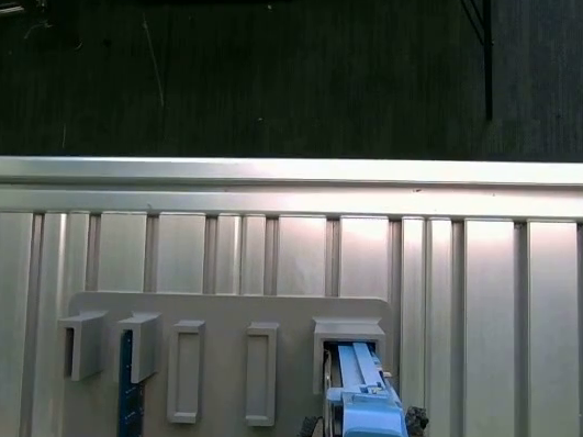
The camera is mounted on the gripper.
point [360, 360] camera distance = 19.0 cm
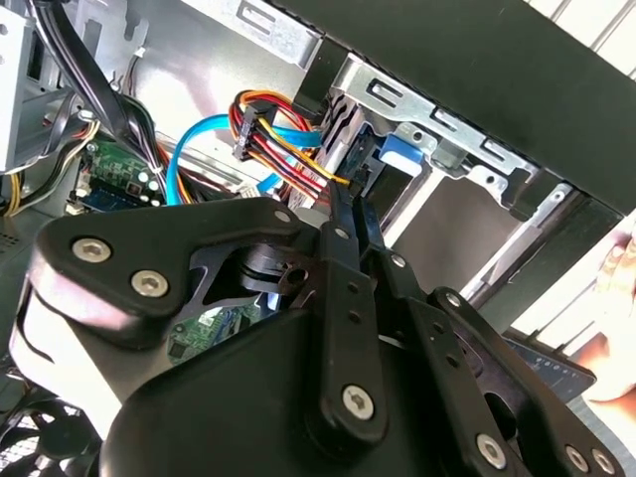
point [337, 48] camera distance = 12.3 cm
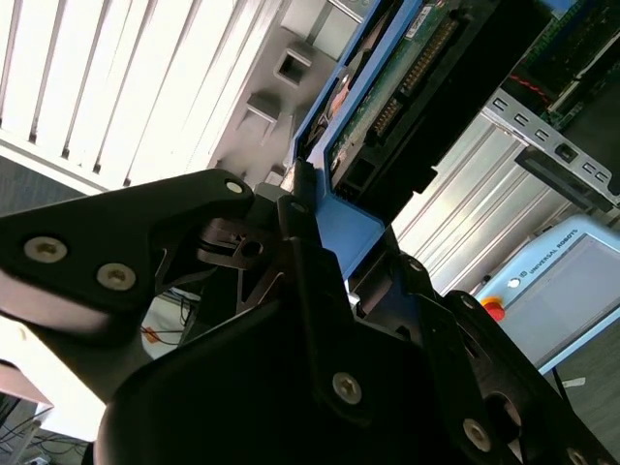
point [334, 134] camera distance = 15.9 cm
